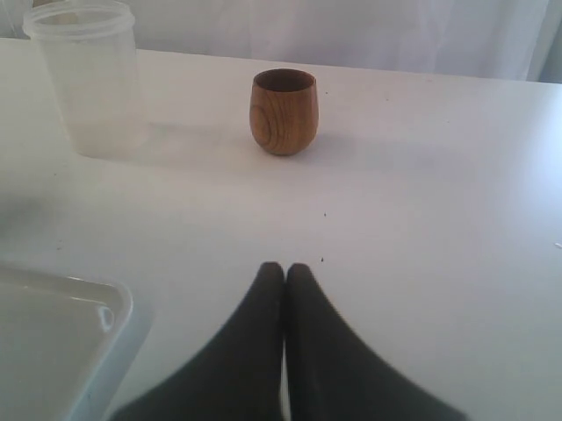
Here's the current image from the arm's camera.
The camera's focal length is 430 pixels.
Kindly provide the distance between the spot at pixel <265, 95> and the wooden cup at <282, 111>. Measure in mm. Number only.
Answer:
25
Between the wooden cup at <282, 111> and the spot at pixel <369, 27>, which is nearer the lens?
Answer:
wooden cup at <282, 111>
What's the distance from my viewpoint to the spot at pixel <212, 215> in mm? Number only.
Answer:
420
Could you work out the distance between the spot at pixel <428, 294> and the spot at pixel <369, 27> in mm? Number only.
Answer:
549
